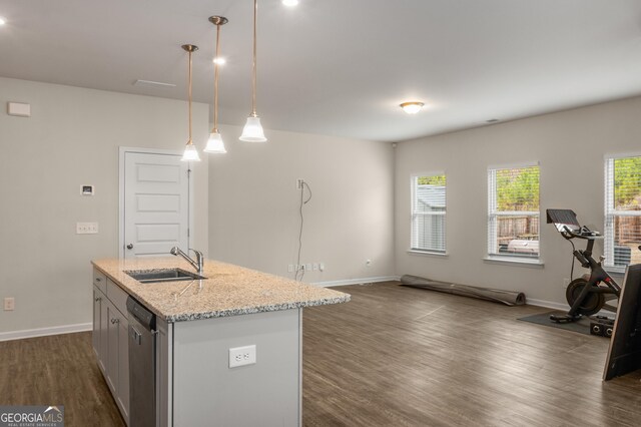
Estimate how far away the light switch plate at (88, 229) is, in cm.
499.0
